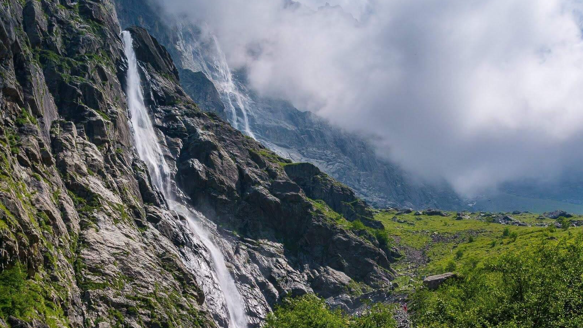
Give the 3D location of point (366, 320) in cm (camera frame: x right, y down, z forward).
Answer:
(1106, 2324, 6228)

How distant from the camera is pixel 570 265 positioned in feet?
174

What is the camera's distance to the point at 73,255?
7881 cm

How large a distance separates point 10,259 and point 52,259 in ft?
41.3

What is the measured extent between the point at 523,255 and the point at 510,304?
1207 inches

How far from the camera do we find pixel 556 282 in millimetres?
47959

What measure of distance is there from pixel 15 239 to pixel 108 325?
22.2 meters

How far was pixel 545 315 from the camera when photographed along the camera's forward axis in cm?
4508

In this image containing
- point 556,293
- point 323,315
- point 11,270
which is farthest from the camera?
point 323,315

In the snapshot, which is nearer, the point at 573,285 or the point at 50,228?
the point at 573,285

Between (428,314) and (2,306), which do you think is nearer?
(2,306)

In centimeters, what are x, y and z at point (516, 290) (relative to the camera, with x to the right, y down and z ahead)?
(2835, 1590, 5336)

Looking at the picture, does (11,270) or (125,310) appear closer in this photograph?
(11,270)

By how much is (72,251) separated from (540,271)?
77.3 metres

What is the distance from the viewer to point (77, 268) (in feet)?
253

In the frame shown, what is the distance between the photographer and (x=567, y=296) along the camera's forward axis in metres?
44.0

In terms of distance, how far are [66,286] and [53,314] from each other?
341 inches

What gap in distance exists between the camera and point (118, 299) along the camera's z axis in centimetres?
7681

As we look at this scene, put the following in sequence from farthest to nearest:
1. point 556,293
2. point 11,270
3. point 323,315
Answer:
point 323,315, point 11,270, point 556,293

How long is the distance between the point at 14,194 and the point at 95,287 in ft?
70.5

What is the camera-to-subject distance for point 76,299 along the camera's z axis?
2766 inches

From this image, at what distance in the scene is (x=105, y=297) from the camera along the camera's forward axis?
248 ft

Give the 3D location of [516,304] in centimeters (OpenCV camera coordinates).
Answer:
(2554, 1589, 4797)
